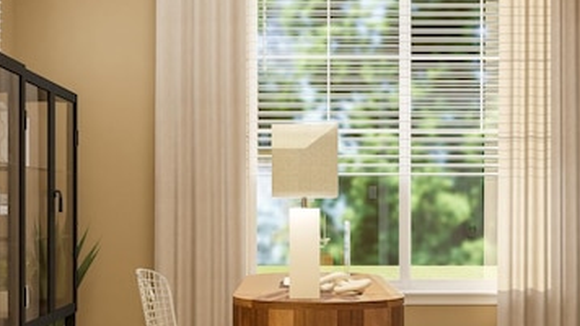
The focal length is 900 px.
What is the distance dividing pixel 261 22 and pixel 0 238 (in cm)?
238

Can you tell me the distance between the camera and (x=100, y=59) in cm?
542

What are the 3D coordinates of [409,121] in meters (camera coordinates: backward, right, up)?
(-5.44, 0.72, 0.25)

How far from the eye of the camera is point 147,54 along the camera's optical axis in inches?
213

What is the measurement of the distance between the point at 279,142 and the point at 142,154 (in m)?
2.52

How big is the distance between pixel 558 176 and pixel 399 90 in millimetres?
1062

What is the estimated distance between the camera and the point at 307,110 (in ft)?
17.8

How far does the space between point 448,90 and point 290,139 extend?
2646mm

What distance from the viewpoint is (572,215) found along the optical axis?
525 centimetres

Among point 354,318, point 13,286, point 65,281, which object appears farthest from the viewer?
point 65,281

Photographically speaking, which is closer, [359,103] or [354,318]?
[354,318]

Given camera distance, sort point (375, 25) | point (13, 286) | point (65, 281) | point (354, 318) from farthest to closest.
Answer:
point (375, 25), point (65, 281), point (13, 286), point (354, 318)

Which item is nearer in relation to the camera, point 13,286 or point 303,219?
point 303,219

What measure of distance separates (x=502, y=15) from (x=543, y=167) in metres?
0.92

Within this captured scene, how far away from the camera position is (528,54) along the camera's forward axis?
5305 millimetres

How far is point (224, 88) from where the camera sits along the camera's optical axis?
5.28 m

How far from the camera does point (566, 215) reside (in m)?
5.25

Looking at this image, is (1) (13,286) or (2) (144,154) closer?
(1) (13,286)

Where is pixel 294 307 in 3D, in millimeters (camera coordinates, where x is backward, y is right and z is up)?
(-2878, 13, -465)

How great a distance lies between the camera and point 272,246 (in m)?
5.41

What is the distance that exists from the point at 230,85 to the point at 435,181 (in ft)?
4.48

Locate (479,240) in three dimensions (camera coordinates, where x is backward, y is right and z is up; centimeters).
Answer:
(-543, 115, -47)

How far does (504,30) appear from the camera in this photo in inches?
209
